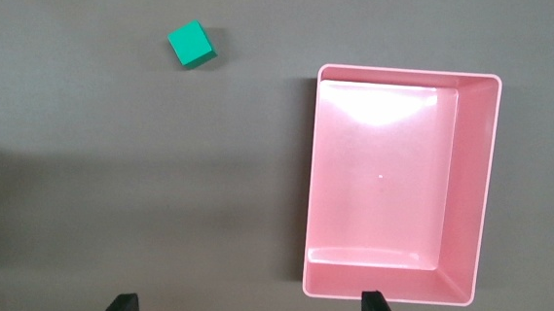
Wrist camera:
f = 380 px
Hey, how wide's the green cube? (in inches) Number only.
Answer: 2
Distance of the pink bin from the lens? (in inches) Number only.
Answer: 23
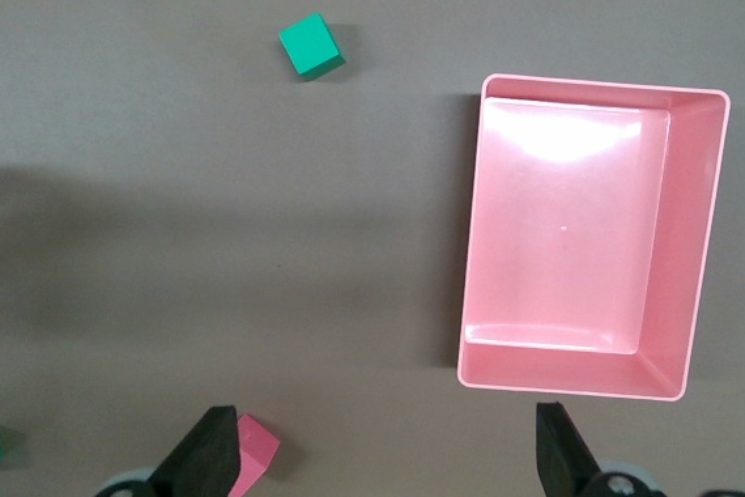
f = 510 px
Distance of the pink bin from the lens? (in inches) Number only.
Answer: 23
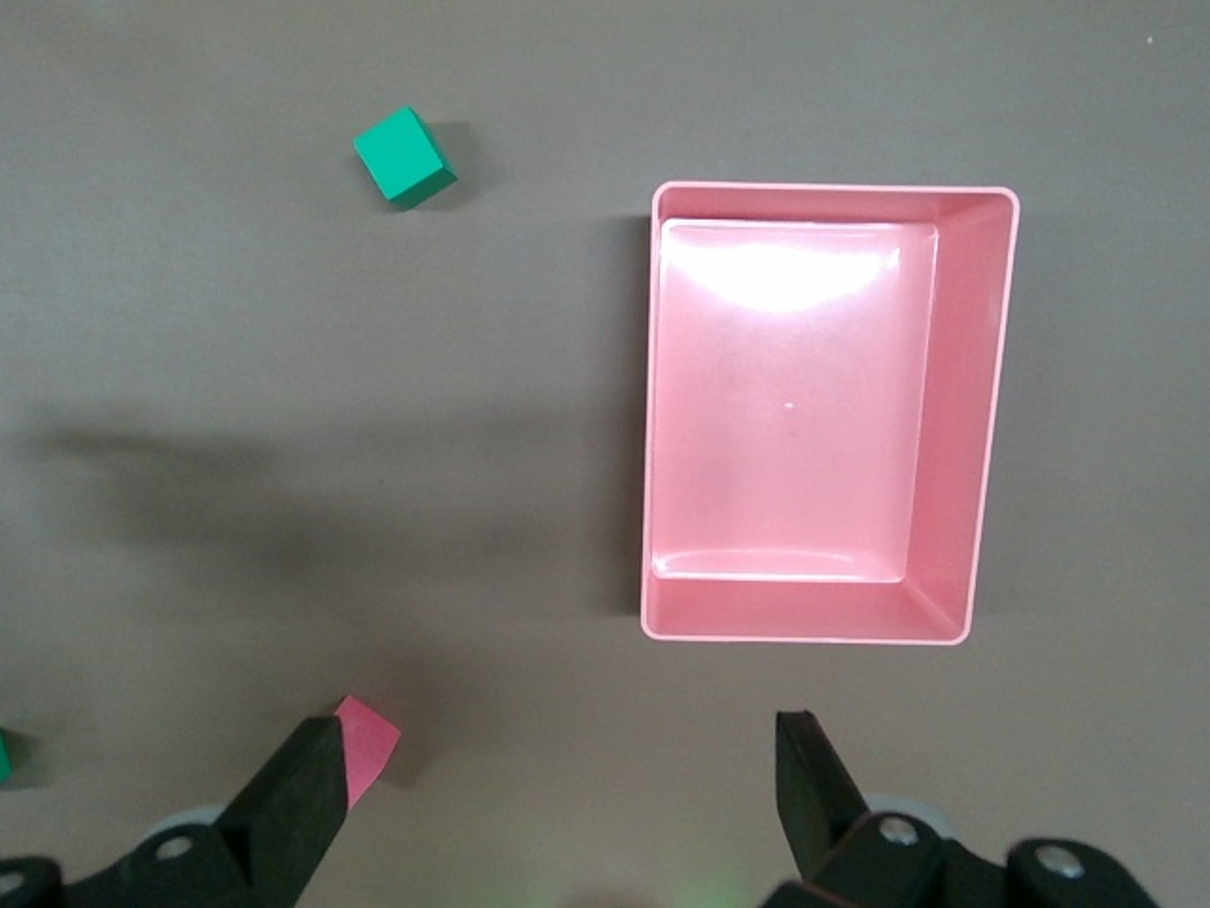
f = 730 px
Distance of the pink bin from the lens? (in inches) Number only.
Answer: 23
